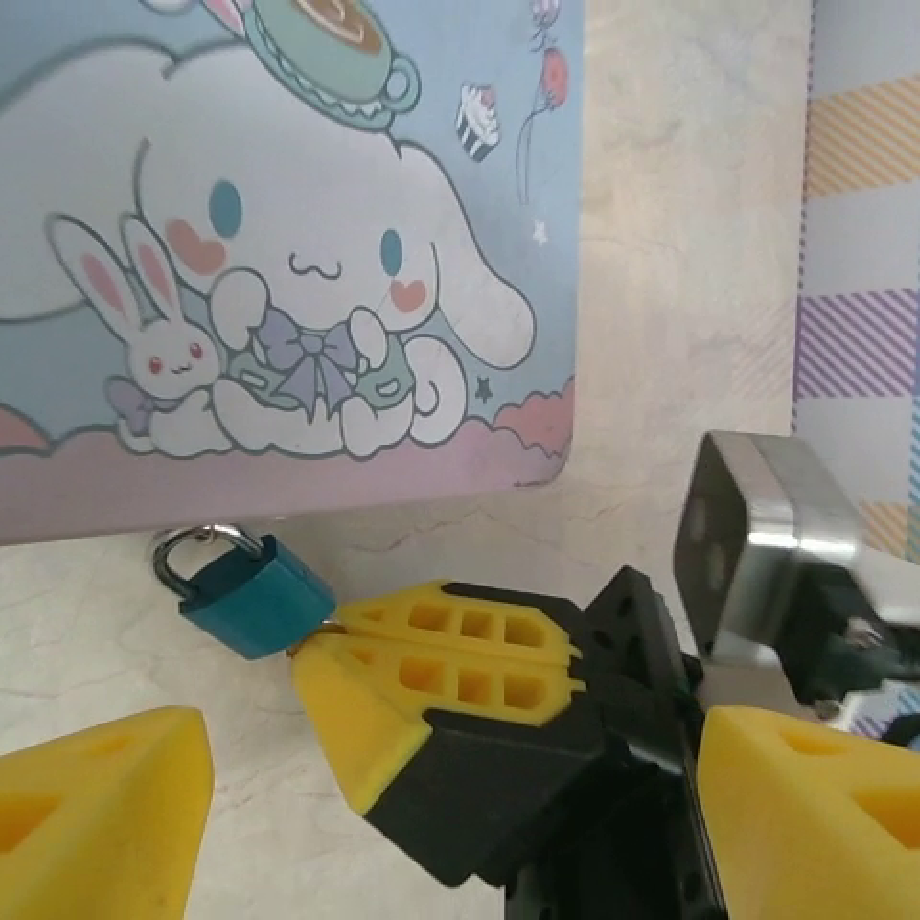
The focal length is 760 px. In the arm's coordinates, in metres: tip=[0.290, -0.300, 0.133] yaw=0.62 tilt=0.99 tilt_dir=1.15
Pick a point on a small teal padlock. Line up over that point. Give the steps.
Small teal padlock: at (253, 598)
Spot straight below the gripper: (34, 623)
Error right in the image: about 0.024 m
Error up in the image: about 0.008 m
Image right, in the arm's axes = (cos(yaw), sin(yaw)) = (cos(0.62), sin(0.62)) = (0.814, 0.581)
Image up, in the arm's axes = (-sin(yaw), cos(yaw)) = (-0.581, 0.814)
Move = error right * image right + error up * image up = 0.024 * (0.814, 0.581) + 0.008 * (-0.581, 0.814) = (0.015, 0.020) m
New position = tip + move = (0.290, -0.300) + (0.015, 0.020) = (0.305, -0.280) m
Length of the move = sqrt(0.015^2 + 0.020^2) = 0.025 m
Lined up before the move (within 0.02 m)? 0.025 >= 0.02, so no
